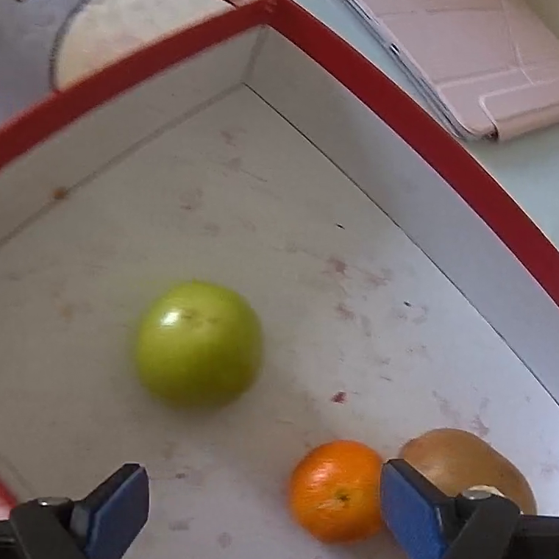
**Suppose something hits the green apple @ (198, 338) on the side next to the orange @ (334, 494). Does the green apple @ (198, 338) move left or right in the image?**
left

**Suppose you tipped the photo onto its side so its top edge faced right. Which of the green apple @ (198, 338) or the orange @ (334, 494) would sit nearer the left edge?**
the orange

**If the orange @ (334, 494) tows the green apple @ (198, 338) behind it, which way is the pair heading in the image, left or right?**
right

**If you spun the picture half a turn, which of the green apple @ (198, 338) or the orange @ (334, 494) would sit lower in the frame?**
the green apple

